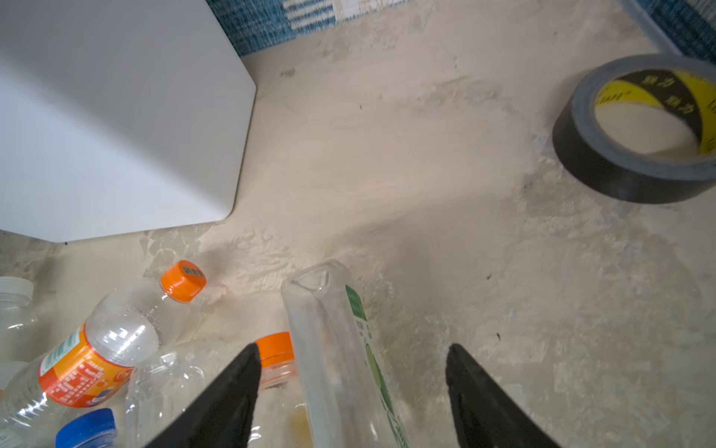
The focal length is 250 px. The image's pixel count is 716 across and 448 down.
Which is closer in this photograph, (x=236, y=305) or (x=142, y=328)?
(x=142, y=328)

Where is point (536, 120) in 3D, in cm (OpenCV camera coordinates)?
(16.6, -8.6, 23.0)

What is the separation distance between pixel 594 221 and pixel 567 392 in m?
0.115

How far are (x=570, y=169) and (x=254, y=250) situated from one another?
284 millimetres

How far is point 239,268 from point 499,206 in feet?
0.790

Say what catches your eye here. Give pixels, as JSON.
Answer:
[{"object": "square clear bottle", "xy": [325, 310]}]

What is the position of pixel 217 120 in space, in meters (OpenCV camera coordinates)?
(-0.142, -0.098, 0.263)

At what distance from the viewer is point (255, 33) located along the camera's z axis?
0.386m

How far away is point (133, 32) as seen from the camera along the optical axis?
0.596 feet

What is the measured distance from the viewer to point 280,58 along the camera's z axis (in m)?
0.360

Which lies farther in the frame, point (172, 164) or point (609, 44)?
point (609, 44)

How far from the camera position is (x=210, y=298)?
241mm

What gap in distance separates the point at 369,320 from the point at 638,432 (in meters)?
0.163

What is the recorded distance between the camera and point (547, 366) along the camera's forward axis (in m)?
0.163

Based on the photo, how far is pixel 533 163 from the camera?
0.707 feet

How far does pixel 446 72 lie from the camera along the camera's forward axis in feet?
0.908

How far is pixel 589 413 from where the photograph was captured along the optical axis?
150mm

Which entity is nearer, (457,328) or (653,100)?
(457,328)
